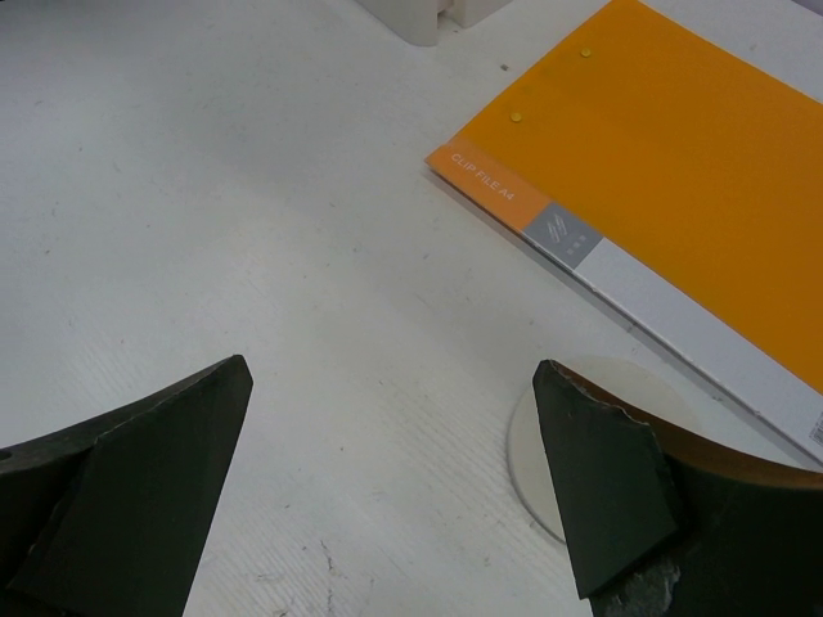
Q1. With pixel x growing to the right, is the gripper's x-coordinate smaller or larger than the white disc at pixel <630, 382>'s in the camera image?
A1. smaller

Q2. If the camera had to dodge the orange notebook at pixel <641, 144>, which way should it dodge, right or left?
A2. left

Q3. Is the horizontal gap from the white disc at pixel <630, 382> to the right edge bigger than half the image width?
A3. no

